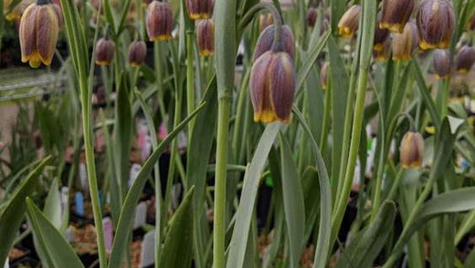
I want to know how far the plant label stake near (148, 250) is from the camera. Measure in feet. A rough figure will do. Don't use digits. four feet
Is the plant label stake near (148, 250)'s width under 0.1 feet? yep
